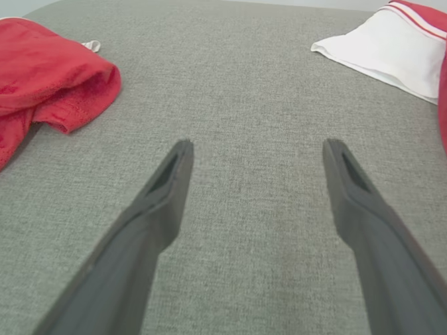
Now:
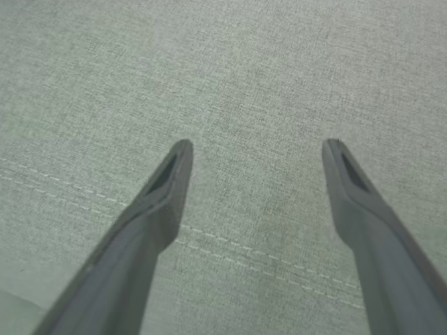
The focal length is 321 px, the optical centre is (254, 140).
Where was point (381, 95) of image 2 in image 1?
[314, 259]
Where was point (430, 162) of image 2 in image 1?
out of view
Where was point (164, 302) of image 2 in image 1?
out of view
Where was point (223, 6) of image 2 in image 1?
[114, 181]
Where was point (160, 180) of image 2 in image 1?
on the gripper
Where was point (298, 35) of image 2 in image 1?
[207, 198]
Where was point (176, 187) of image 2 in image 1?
on the gripper
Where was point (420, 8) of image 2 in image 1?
[341, 115]
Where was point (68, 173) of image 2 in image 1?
out of view
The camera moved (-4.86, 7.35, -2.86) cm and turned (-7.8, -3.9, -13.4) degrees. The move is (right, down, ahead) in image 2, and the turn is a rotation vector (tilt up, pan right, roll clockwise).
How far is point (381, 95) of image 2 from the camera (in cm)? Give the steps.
In image 1: (314, 259)
Lens distortion: small
Corrected for the turn = (314, 259) rotated by (7.8, 3.9, 13.4) degrees = (310, 225)
Shift in y = 225 − 95 = 130 px
Pixels from centre = 225 − 140 = 85 px
Depth = (focal length × move down − pixels from centre × move ahead) ÷ shift = (321 × 7.35 − 85 × (-2.86)) ÷ 130 = (2359.35 − (-243.1)) ÷ 130 = 2602.45 ÷ 130 = 20.0 cm
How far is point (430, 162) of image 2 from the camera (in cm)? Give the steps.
In image 1: out of view, so can't triangulate
Estimated depth ≈ 17.8 cm
